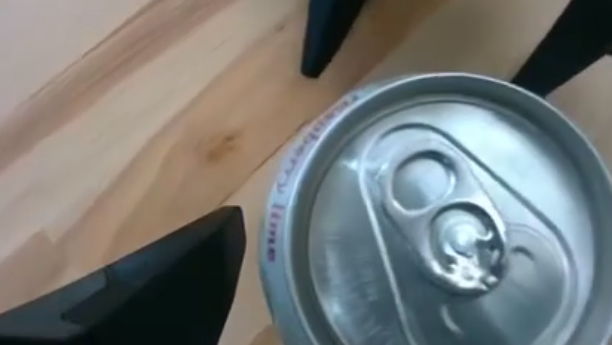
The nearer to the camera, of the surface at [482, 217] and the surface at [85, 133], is the surface at [482, 217].
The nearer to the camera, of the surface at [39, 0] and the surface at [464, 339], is the surface at [464, 339].
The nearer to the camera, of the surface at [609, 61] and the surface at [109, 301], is the surface at [109, 301].
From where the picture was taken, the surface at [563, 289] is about 3.4 in away.
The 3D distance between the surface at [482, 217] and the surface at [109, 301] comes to 2.5 in.
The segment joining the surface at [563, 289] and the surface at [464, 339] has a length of 0.9 in.
